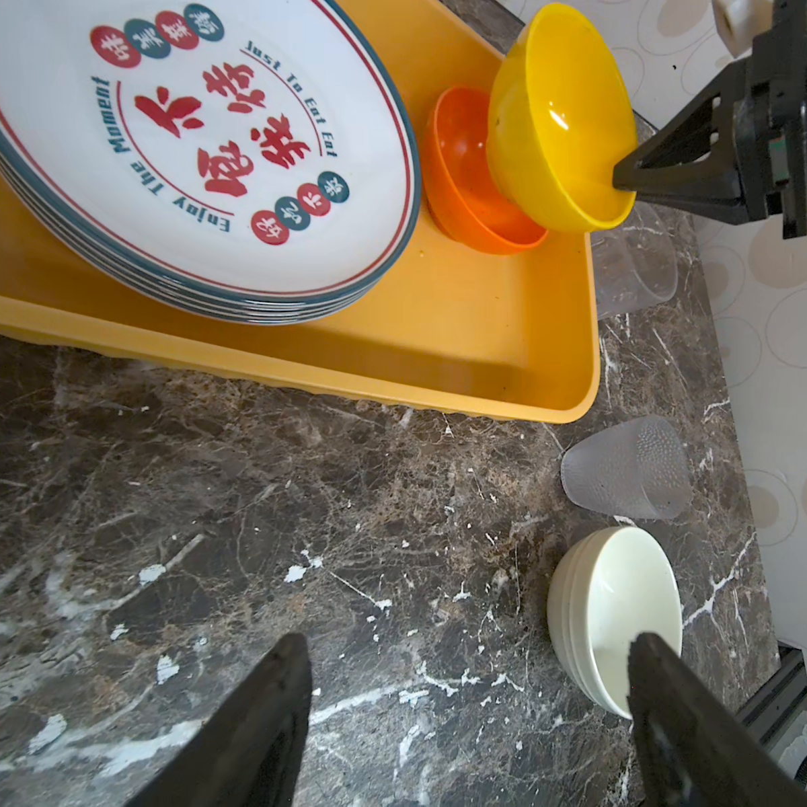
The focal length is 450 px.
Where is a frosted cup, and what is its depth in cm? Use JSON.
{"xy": [625, 475], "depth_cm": 32.8}
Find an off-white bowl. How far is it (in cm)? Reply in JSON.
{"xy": [611, 598], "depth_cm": 36.6}
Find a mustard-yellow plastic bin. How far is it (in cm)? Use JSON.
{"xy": [472, 331], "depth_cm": 35.0}
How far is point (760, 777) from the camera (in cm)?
6.0
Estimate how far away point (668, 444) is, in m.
0.354
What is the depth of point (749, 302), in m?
0.685
